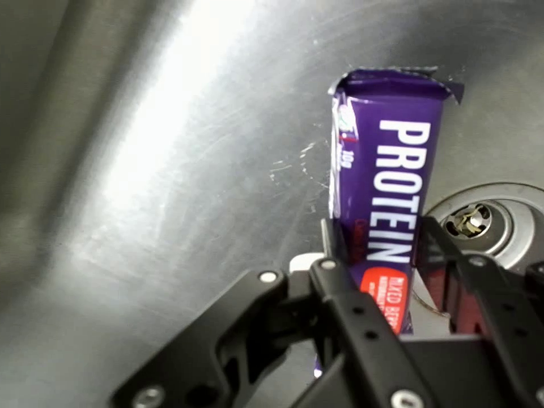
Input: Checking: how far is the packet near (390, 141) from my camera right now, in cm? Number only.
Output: 14
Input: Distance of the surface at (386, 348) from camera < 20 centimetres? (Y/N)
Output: Y
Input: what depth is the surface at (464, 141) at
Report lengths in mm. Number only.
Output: 232
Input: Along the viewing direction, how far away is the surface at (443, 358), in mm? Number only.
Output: 87
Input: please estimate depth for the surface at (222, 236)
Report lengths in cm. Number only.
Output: 28
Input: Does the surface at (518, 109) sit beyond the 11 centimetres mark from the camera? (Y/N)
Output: Y
